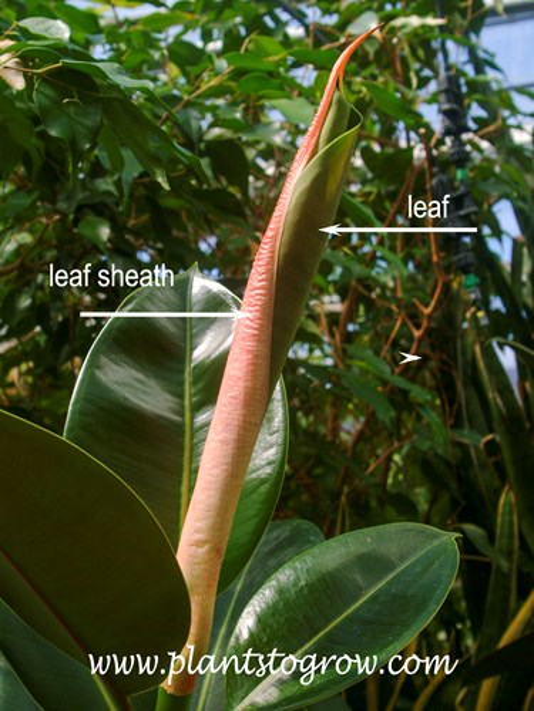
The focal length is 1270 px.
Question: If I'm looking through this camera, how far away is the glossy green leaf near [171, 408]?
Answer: about 0.421 m

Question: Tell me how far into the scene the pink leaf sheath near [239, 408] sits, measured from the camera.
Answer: about 0.365 m

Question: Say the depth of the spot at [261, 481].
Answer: about 0.418 m

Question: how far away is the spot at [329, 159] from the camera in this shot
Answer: about 0.357 m

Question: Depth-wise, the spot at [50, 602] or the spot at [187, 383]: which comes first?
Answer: the spot at [50, 602]

